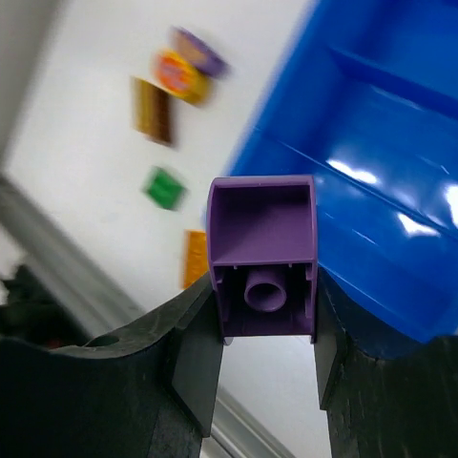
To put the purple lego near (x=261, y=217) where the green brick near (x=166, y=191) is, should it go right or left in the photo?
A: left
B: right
A

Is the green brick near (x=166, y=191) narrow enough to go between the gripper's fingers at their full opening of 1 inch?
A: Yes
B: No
B

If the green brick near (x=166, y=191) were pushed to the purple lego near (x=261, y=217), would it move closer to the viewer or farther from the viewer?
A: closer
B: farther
A

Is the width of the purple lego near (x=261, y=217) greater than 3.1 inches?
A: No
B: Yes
A

